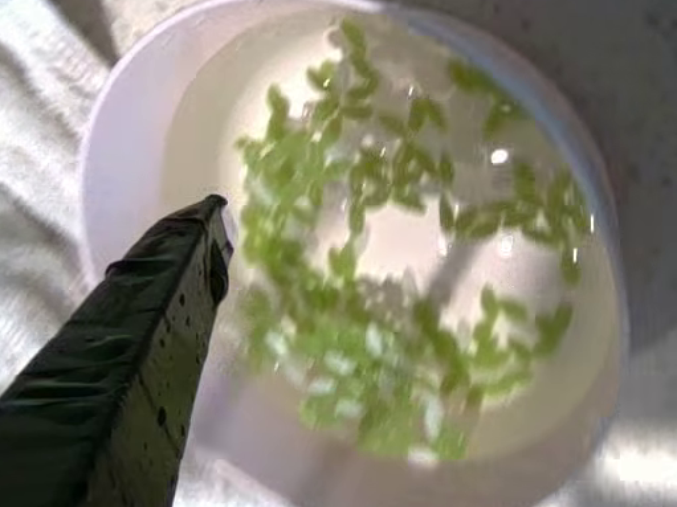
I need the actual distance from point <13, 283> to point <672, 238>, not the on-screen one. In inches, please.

6.4in

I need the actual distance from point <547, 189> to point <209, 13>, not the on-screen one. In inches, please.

2.9in

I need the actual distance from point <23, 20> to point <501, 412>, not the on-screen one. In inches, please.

5.9in

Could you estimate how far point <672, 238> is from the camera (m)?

0.183m

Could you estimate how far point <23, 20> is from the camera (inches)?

8.8in

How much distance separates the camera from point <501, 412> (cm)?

20.2cm

